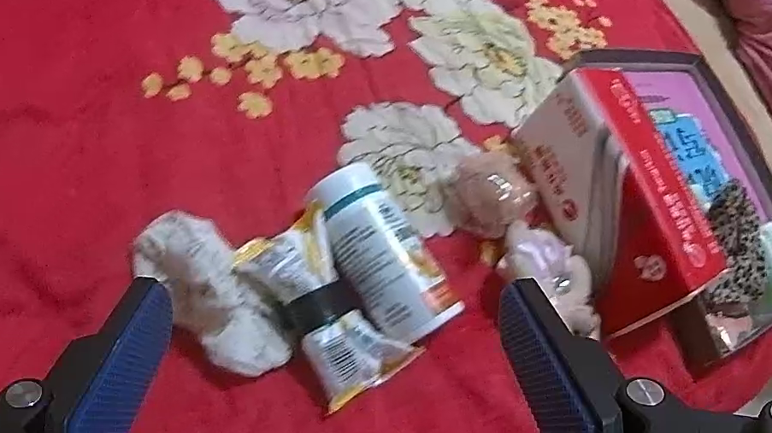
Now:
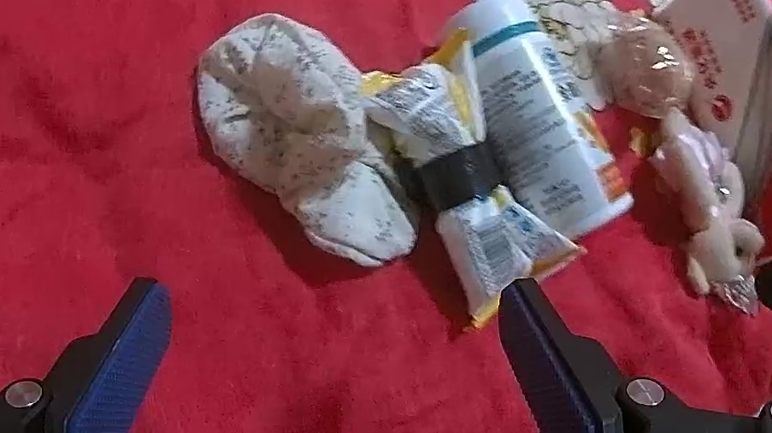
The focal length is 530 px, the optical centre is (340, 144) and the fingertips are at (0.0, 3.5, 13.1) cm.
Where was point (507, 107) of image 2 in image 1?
[351, 254]
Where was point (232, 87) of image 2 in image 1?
[155, 263]
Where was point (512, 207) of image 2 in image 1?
[355, 327]
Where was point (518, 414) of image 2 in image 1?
out of view
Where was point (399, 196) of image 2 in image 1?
[276, 325]
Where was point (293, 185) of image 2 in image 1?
[198, 327]
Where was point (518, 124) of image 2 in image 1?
[361, 265]
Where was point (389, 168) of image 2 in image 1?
[267, 307]
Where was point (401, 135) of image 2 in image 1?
[270, 285]
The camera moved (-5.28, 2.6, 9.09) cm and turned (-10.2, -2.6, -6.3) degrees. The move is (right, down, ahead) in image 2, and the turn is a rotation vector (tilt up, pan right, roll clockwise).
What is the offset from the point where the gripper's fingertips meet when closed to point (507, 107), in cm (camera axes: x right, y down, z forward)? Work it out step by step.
Same point in image 1: (351, 254)
Lens distortion: small
With the camera's turn undone = (351, 254) rotated by (10.2, 2.6, 6.3) degrees = (368, 160)
Shift in x = 368 - 507 = -139 px
Pixels from centre = 368 - 340 = 28 px
Depth = (focal length * move right - pixels from centre * move ahead) / shift = (530 * (-5.28) - 28 * 9.09) / (-139) = (-2798.4 - 254.52) / (-139) = -3052.92 / (-139) = 22.0 cm
Right of the camera: about 7.2 cm
Down from the camera: about -1.6 cm
From the fingertips = (right, down, depth) - fingertips = (7.2, -1.6, 22.0) - (0.0, 3.5, 13.1) = (7.2, -5.1, 8.9) cm
Would the fingertips close on that exact spot? no
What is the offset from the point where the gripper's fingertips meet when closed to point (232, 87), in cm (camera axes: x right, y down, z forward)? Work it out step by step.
Same point in image 1: (155, 263)
Lens distortion: too large to triangulate
Estimated depth: about 18.6 cm
Right of the camera = (x - centre x) * depth / focal length = (232 - 340) * 18.6 / 530 = -3.8 cm
Down from the camera = (y - centre y) * depth / focal length = (87 - 144) * 18.6 / 530 = -2.0 cm
From the fingertips = (right, down, depth) - fingertips = (-3.8, -2.0, 18.6) - (0.0, 3.5, 13.1) = (-3.8, -5.5, 5.5) cm
Would the fingertips close on that exact spot? no
